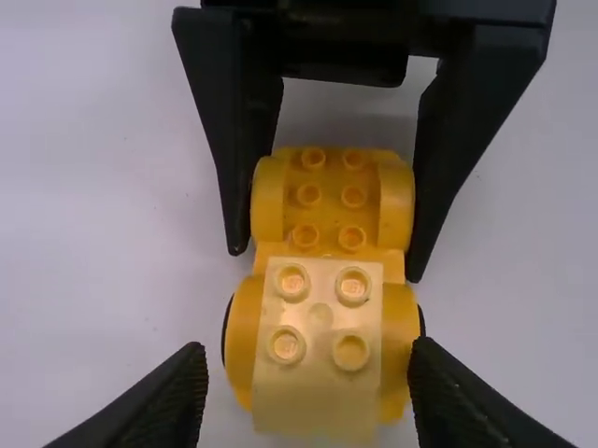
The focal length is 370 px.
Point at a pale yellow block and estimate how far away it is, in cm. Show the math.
Location: (319, 400)
Endpoints: (257, 346), (380, 351)
Size in the image = √((380 - 257)² + (351 - 346)²) = 123 px
Real size ≈ 3.1 cm
Depth = focal length · real size / size in the image = 370 · 3.1 / 123 = 9.3 cm
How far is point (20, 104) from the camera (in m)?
0.19
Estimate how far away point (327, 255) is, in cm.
12.2
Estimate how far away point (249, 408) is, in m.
0.10
